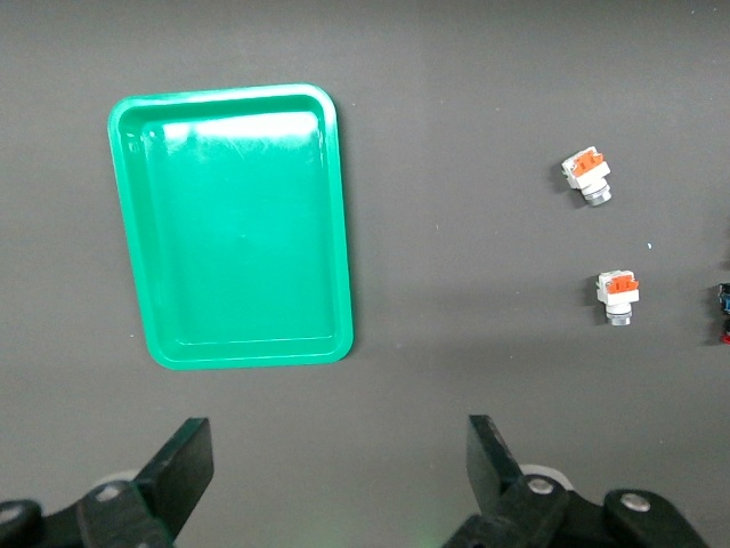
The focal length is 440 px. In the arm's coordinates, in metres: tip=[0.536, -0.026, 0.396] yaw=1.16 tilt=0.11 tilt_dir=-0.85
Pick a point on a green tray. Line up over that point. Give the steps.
Green tray: at (229, 179)
Spot straight below the gripper: (374, 269)
Gap right in the picture ≈ -0.174 m
Gap up in the picture ≈ 0.116 m
Picture right, in the arm's axes = (cos(yaw), sin(yaw)) = (cos(1.16), sin(1.16)) = (0.399, 0.917)
Picture up, in the arm's axes = (-sin(yaw), cos(yaw)) = (-0.917, 0.399)
Move = gap right * picture right + gap up * picture up = -0.174 * (0.399, 0.917) + 0.116 * (-0.917, 0.399) = (-0.176, -0.113) m
New position = tip + move = (0.536, -0.026) + (-0.176, -0.113) = (0.360, -0.139) m
Distance to move = sqrt((-0.176)^2 + (-0.113)^2) = 0.209 m
Lined up already (within 0.02 m)? 0.209 >= 0.02, so no
